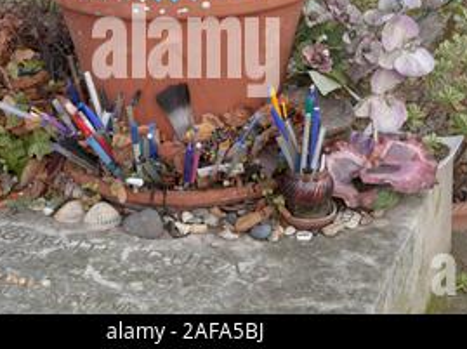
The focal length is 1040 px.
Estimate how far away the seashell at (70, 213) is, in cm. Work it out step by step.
Edges: (54, 213), (85, 213)
Physical span parallel to the image plane ≈ 5.8 cm
Span in the image = 85 - 54 = 31 px
Depth = focal length · physical span / span in the image = 1040 · 5.8 / 31 = 194.6 cm
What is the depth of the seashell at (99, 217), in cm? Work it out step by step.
Edges: (83, 218), (121, 218)
Physical span parallel to the image plane ≈ 7.1 cm
Span in the image = 121 - 83 = 38 px
Depth = focal length · physical span / span in the image = 1040 · 7.1 / 38 = 194.3 cm
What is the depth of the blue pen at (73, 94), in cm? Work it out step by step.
Edges: (67, 82), (78, 104)
Physical span parallel to the image plane ≈ 5.1 cm
Span in the image = √((78 - 67)² + (104 - 82)²) = 25 px
Depth = focal length · physical span / span in the image = 1040 · 5.1 / 25 = 212.2 cm
